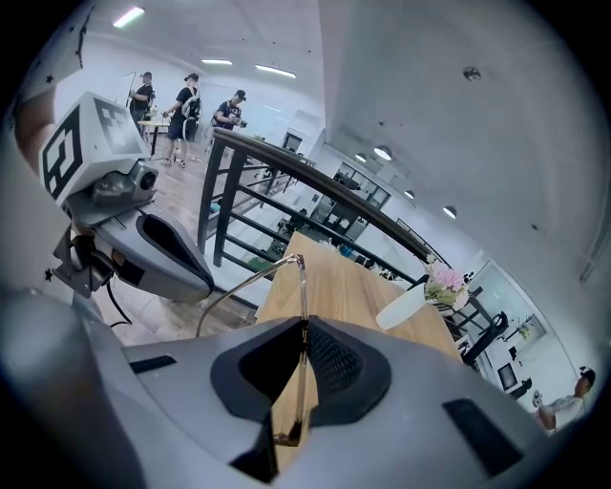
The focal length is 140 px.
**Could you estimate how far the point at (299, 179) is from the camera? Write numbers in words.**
Sixty-one centimetres.

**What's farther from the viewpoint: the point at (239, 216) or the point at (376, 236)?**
The point at (376, 236).

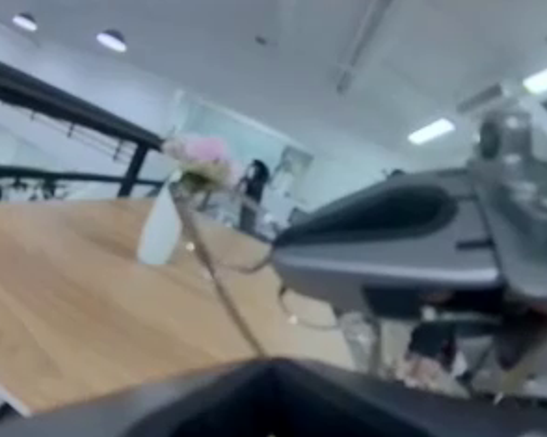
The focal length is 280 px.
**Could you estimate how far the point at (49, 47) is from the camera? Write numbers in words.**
Four hundred twenty-eight centimetres.

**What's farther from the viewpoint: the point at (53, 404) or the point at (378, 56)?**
The point at (378, 56).

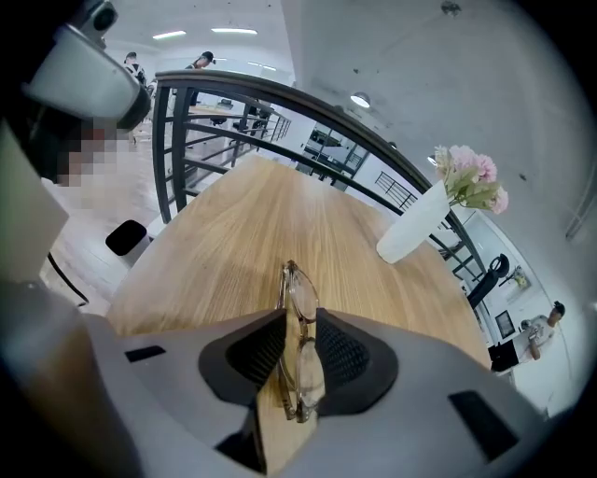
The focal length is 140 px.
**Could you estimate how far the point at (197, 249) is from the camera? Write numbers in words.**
Thirteen centimetres.

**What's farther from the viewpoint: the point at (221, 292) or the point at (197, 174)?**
The point at (197, 174).

